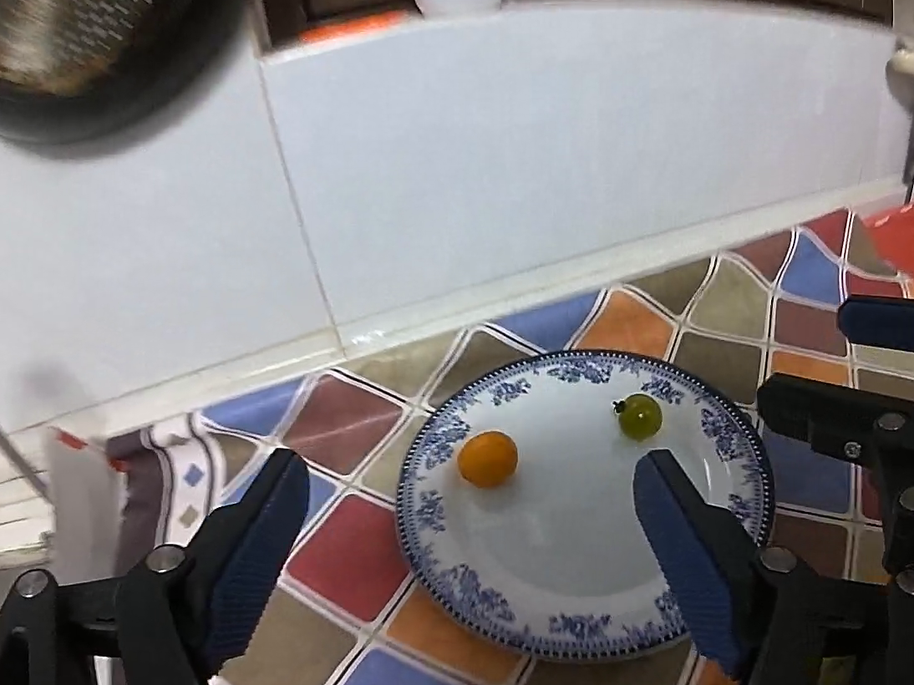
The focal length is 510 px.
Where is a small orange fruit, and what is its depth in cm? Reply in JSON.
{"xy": [488, 460], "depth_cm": 29.0}
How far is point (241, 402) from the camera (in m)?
0.33
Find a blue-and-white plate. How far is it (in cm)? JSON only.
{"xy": [544, 562], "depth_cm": 25.0}
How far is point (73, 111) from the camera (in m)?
0.20
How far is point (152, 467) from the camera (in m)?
0.32
